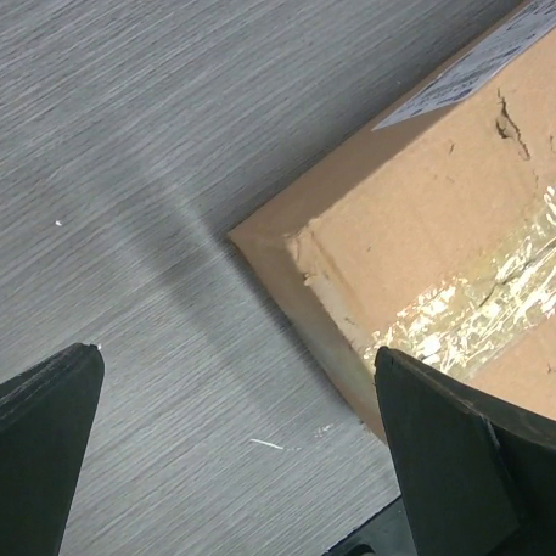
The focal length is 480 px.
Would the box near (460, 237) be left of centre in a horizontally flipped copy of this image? yes
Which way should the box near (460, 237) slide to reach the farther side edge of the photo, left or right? left
